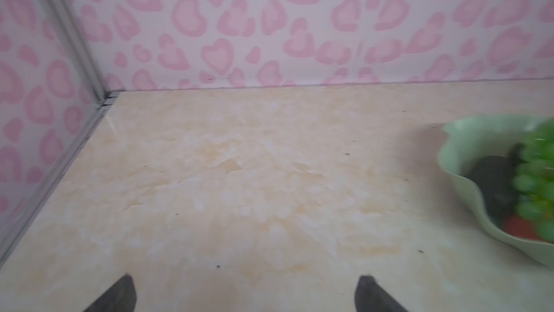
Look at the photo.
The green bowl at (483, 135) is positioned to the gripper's right.
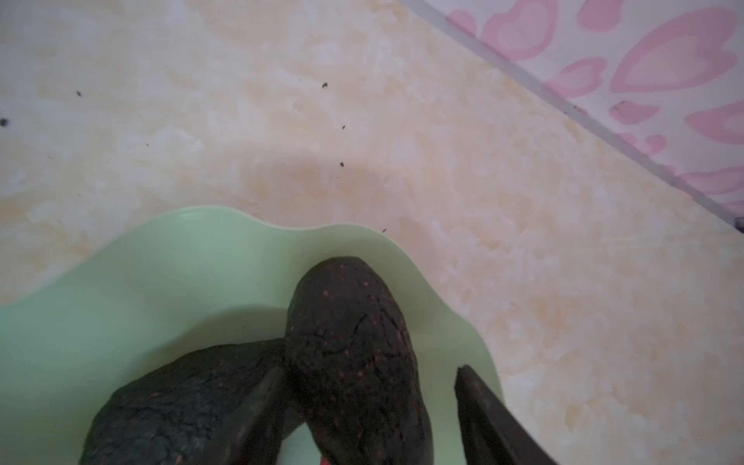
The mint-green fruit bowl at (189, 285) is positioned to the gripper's left.
